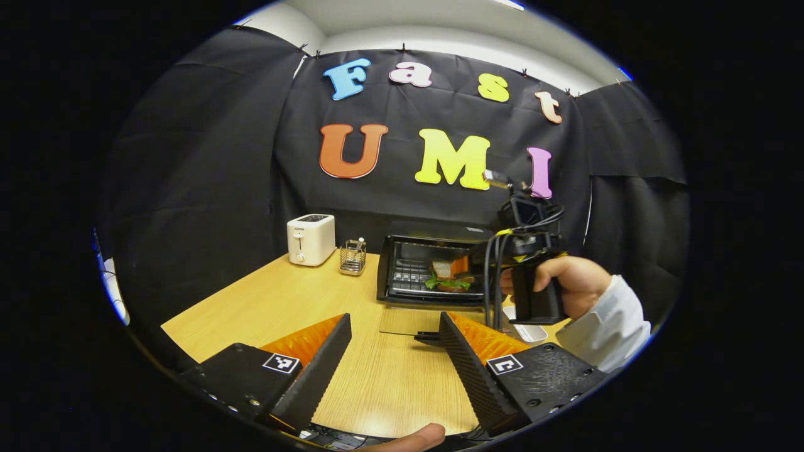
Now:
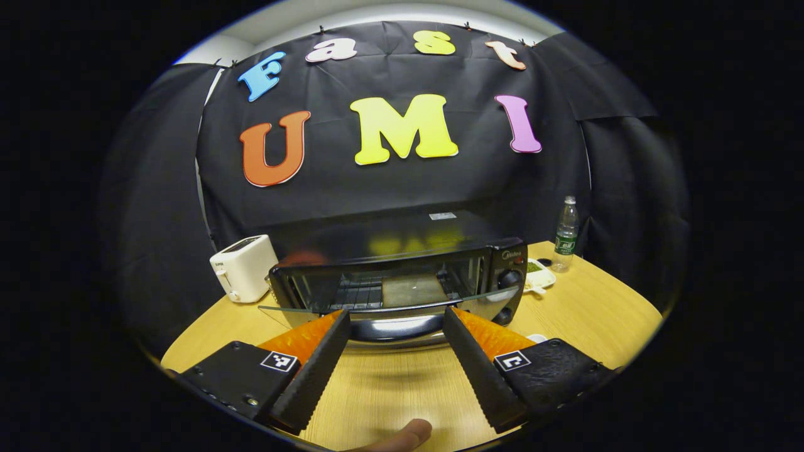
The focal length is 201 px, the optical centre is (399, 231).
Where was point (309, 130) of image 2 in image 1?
[384, 143]
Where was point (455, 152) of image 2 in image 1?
[486, 187]
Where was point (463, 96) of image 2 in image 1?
[503, 143]
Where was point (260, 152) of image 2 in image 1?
[338, 148]
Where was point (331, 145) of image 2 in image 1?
[399, 160]
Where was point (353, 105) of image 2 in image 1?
[421, 132]
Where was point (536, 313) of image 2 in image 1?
hidden
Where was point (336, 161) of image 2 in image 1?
[400, 173]
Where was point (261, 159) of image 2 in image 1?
[338, 154]
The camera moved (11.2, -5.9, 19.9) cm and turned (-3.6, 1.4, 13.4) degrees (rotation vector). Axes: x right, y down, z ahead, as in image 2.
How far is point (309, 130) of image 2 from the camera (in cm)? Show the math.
In image 1: (384, 143)
Lens distortion: too large to triangulate
Depth by eye ≈ 52.1 cm
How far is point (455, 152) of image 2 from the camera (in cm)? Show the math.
In image 1: (486, 187)
Lens distortion: too large to triangulate
Depth by eye ≈ 55.9 cm
